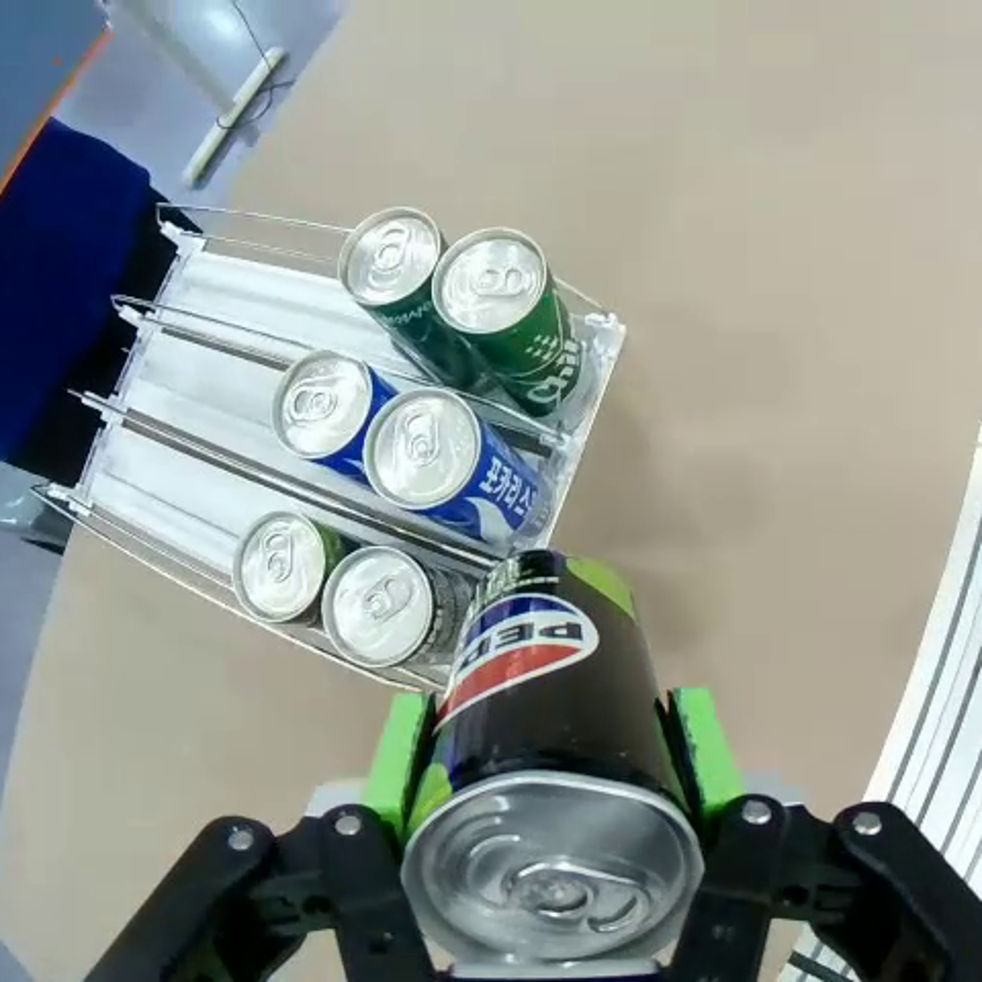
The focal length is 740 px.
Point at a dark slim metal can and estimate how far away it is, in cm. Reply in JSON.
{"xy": [555, 850], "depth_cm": 11.2}
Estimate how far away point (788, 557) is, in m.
0.40
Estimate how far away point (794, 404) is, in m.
0.41
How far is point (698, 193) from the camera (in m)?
0.45
